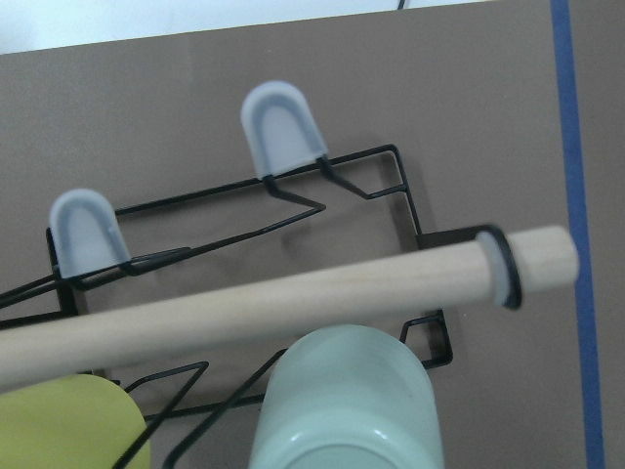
What's the depth to point <429, 199>? Roughly is fine.

11 inches

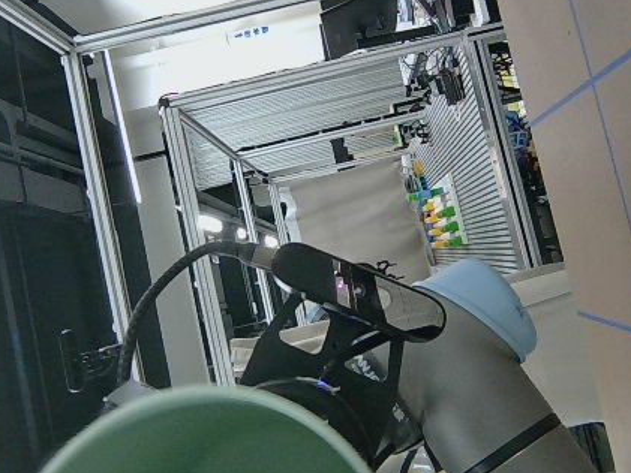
What's the depth to point <478, 193>? Roughly is fine.

98 inches

